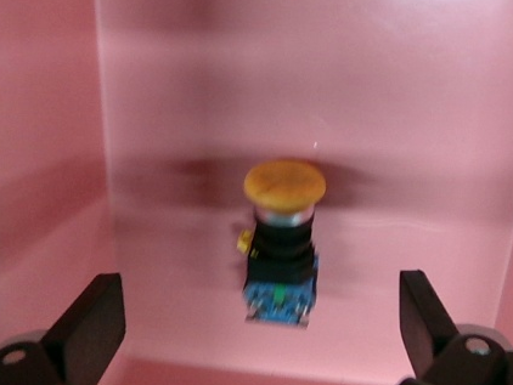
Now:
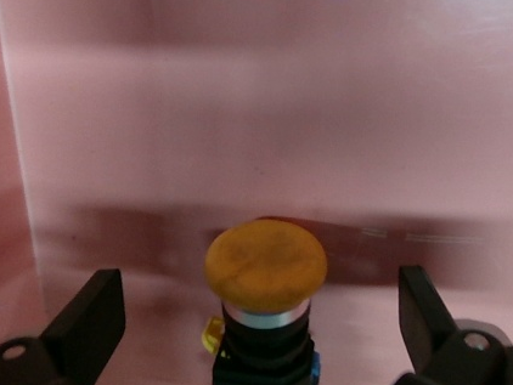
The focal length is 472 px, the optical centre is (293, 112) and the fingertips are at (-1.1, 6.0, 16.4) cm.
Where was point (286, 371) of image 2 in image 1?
[297, 259]
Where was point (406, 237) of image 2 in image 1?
[379, 173]
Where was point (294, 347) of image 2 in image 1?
[303, 243]
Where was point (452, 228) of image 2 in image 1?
[409, 166]
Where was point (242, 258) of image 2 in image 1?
[270, 179]
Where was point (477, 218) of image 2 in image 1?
[425, 158]
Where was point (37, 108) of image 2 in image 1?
[119, 83]
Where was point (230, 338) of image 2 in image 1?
[259, 237]
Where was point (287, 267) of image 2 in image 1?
[300, 184]
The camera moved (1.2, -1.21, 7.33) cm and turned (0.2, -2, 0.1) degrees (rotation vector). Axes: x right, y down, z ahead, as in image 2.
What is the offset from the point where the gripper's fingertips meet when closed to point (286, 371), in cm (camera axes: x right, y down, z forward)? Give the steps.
Same point in image 1: (297, 259)
Lens distortion: small
Without the rotation = (297, 259) rotated by (-0.2, 2, -0.1) degrees = (314, 261)
Parallax in y = 261 - 371 = -110 px
Pixels from centre = 261 - 112 = 149 px
Depth = (focal length * move down - pixels from centre * move ahead) / parallax = (472 * (-1.21) - 149 * 7.33) / (-110) = (-571.12 - 1092.17) / (-110) = -1663.29 / (-110) = 15.1 cm
Right of the camera = (x - centre x) * depth / focal length = (286 - 293) * 15.1 / 472 = -0.2 cm
Down from the camera = (y - centre y) * depth / focal length = (371 - 112) * 15.1 / 472 = 8.3 cm
From the fingertips = (right, down, depth) - fingertips = (-0.2, 8.3, 15.1) - (-1.1, 6.0, 16.4) = (0.9, 2.3, -1.3) cm
Is that point where the fingertips would close? no
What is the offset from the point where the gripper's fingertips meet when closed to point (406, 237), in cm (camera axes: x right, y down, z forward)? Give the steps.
Same point in image 1: (379, 173)
Lens distortion: small
Without the rotation = (379, 173) rotated by (-0.2, 2, -0.1) degrees = (396, 175)
Parallax in y = 175 - 237 = -62 px
Pixels from centre = 175 - 112 = 63 px
Depth = (focal length * move down - pixels from centre * move ahead) / parallax = (472 * (-1.21) - 63 * 7.33) / (-62) = (-571.12 - 461.79) / (-62) = -1032.91 / (-62) = 16.7 cm
Right of the camera = (x - centre x) * depth / focal length = (406 - 293) * 16.7 / 472 = 4.0 cm
Down from the camera = (y - centre y) * depth / focal length = (237 - 112) * 16.7 / 472 = 4.4 cm
From the fingertips = (right, down, depth) - fingertips = (4.0, 4.4, 16.7) - (-1.1, 6.0, 16.4) = (5.1, -1.6, 0.3) cm
Is that point where the fingertips would close? no
